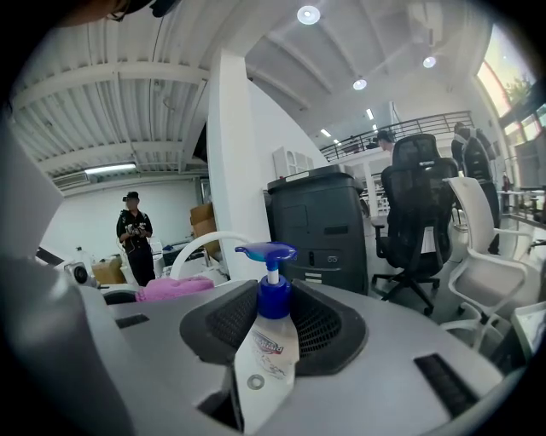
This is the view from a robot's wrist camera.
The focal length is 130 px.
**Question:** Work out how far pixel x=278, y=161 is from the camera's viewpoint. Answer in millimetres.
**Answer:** I'd say 2081 millimetres.

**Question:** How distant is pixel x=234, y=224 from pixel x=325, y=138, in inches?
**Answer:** They're about 245.4 inches apart.

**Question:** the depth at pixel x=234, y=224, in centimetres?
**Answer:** Its depth is about 65.3 centimetres.

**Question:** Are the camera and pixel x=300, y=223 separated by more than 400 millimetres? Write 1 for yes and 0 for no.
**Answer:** 1

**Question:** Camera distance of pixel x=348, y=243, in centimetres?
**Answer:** Its depth is about 60.4 centimetres.

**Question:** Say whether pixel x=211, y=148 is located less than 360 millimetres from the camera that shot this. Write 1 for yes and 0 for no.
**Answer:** 0

